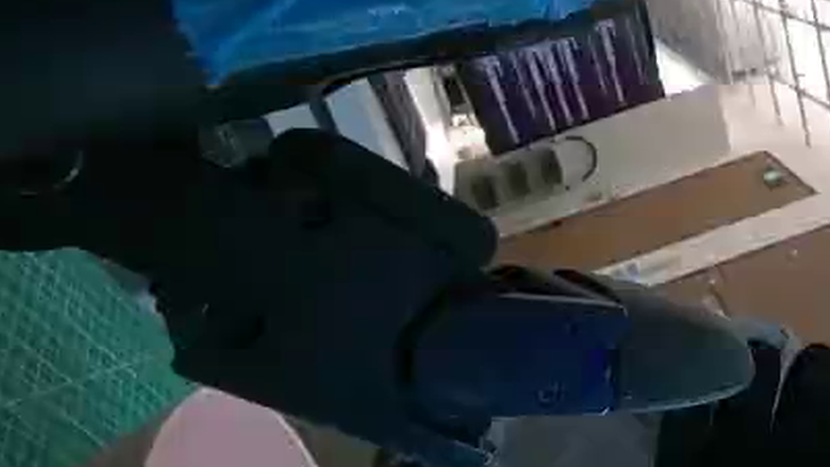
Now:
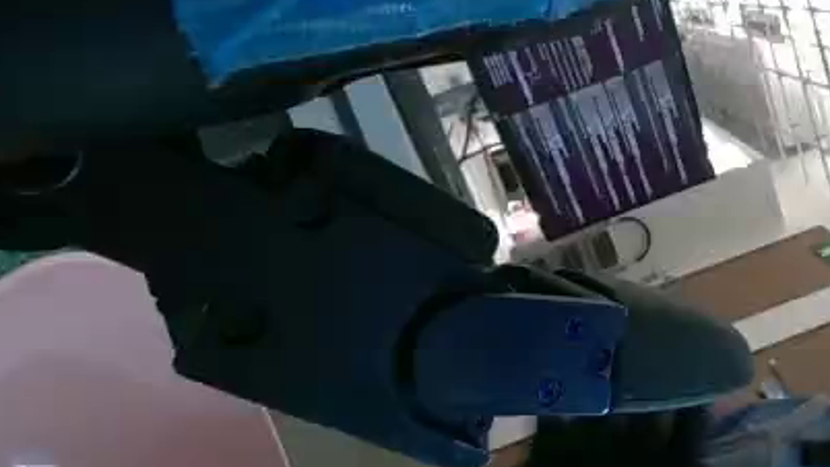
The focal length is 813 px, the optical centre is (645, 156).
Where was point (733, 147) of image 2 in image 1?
[683, 69]
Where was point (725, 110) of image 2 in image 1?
[676, 31]
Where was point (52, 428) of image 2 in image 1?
out of view
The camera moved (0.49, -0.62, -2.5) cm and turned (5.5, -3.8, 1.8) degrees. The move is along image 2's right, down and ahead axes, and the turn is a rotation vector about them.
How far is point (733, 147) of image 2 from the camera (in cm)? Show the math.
Same point in image 1: (683, 69)
Lens distortion: small
With the camera's turn undone = (683, 69) rotated by (-5.5, 3.8, -1.8) degrees = (735, 145)
Shift in x = 735 - 733 = 2 px, too small to triangulate
Estimated depth ≈ 571.2 cm
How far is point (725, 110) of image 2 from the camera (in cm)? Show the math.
Same point in image 1: (676, 31)
Lens distortion: small
With the camera's turn undone = (676, 31) rotated by (-5.5, 3.8, -1.8) degrees = (727, 108)
Shift in x = 727 - 725 = 2 px, too small to triangulate
Estimated depth ≈ 576.8 cm
